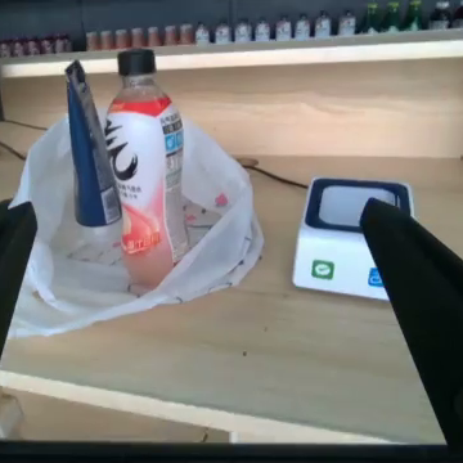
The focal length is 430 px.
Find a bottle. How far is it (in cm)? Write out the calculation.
Location: (144, 126)
Opposite edges: (114, 172), (182, 162)
Size in the image = sqrt((182 - 114)**2 + (172 - 162)**2) = 69 px
Real size ~ 5.6 cm
Distance from the camera = focal length * real size / size in the image = 430 * 5.6 / 69 = 34.9 cm
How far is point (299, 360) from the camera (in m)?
0.334
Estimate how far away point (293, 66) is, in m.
0.662
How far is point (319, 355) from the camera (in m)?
0.336
